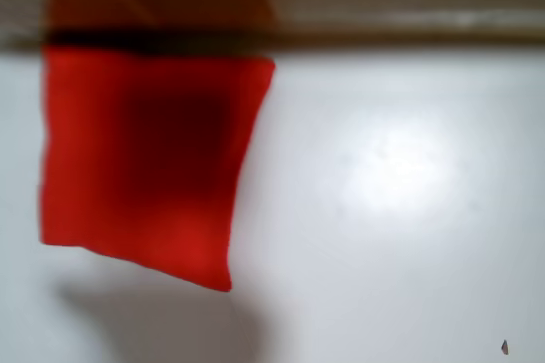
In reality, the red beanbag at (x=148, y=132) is 76 mm wide.
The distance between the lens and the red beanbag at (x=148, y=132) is 125 mm.
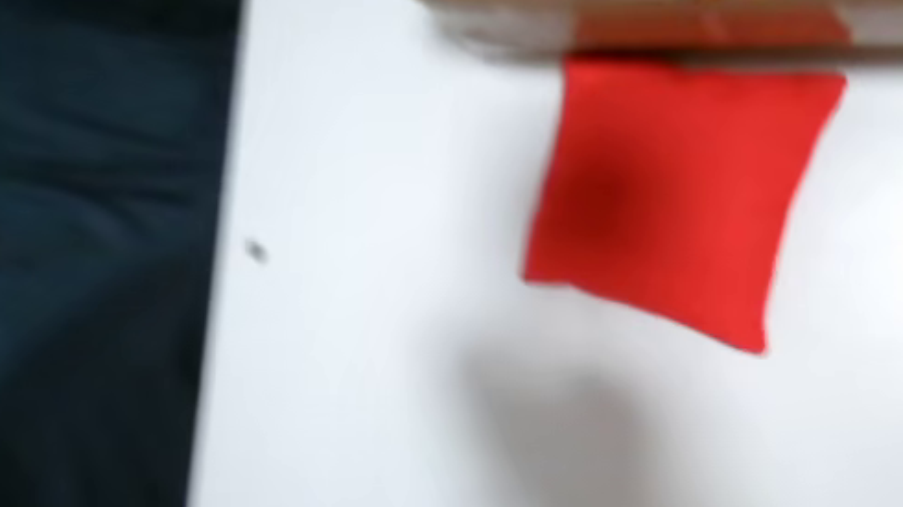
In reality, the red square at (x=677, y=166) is 74 mm wide.
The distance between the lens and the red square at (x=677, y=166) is 195 mm.
